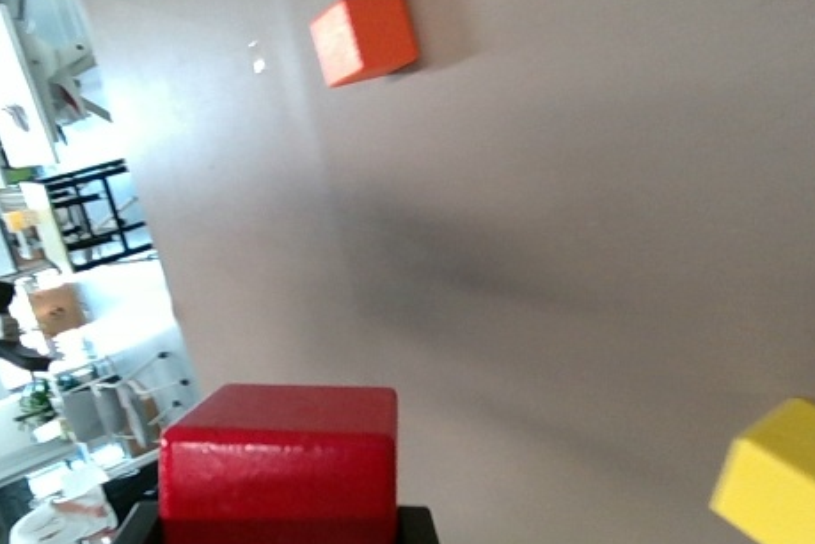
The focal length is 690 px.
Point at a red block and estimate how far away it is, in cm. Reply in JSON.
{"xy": [366, 36], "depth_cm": 44.9}
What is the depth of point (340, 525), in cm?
14.8
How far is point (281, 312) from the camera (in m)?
0.854
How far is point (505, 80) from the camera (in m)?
0.412
